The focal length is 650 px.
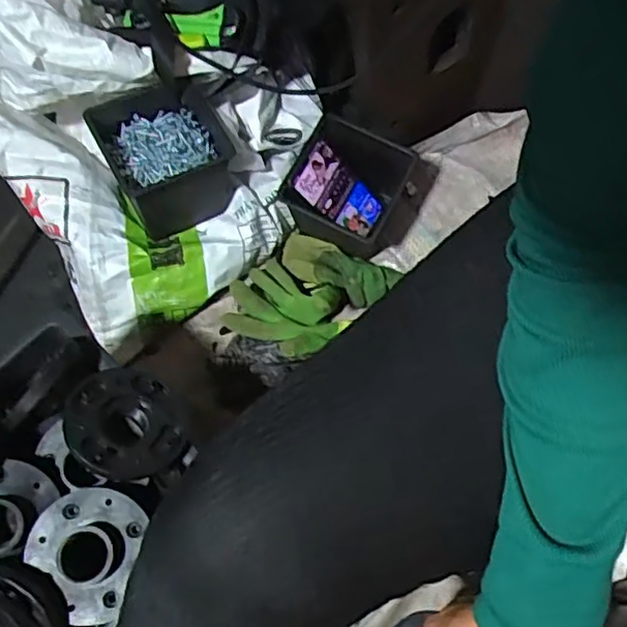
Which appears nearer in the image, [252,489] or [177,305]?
[252,489]

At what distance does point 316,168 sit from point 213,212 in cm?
14.0

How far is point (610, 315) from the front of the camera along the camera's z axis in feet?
1.011

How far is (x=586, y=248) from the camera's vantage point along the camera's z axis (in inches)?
11.80

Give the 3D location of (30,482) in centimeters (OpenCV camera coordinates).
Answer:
(-22.6, 13.5, 51.8)

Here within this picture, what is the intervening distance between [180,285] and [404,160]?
323 millimetres

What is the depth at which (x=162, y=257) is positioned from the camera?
2.533ft

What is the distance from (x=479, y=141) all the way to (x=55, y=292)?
0.601 metres

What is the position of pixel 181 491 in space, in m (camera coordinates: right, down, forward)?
(-0.073, 0.099, 0.360)

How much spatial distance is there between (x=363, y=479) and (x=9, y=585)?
29.2 centimetres

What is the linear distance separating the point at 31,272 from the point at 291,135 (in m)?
0.371

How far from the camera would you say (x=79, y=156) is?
80.3cm

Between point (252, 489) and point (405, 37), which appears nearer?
point (252, 489)

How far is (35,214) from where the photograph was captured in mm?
782

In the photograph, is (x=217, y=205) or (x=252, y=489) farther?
(x=217, y=205)

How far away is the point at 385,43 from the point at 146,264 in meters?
0.385

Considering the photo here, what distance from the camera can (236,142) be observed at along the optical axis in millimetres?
758

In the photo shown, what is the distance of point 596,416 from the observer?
0.323 m

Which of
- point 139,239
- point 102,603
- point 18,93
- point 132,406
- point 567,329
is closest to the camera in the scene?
point 567,329

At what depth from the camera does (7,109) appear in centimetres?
78.3

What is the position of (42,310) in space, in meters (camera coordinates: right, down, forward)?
(-0.341, -0.003, 0.817)

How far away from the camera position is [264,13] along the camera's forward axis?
0.719 metres

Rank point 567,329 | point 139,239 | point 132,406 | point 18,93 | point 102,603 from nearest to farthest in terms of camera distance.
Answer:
point 567,329
point 102,603
point 132,406
point 18,93
point 139,239
